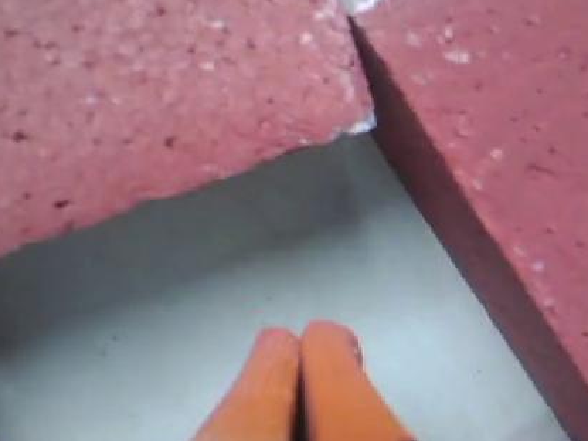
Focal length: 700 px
Distance of the surface at 580,278 from the lens?
=> 0.138m
How far off is the surface at 247,404 from the surface at 173,319?
=> 0.094m
What's the z-distance of the surface at 123,403 from the camera?
=> 0.181m
The surface at 381,29 is how far from the camera?
=> 0.130m
How far is the surface at 136,325 from me, looking through this camera?
=> 0.180m
Which sits in front relative to the camera, the surface at 373,193 or the surface at 247,404?
=> The surface at 247,404
